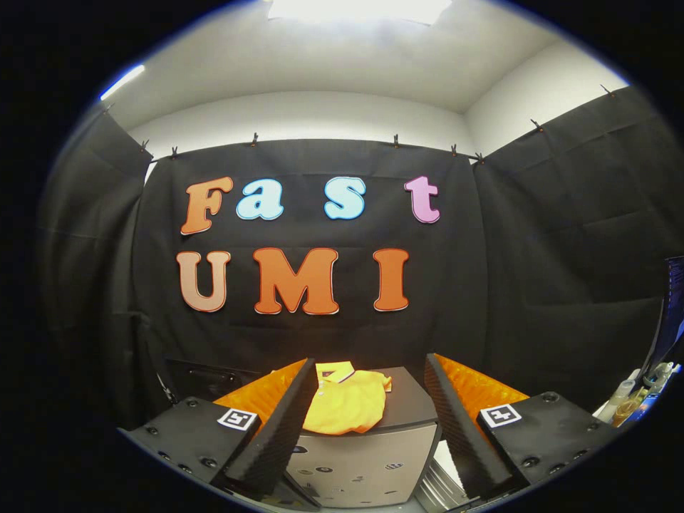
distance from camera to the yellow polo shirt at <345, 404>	396 mm
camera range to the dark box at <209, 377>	588 mm
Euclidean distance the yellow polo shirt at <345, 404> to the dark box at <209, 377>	507 mm
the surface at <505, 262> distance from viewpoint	1066 mm
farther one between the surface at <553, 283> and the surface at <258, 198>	the surface at <258, 198>
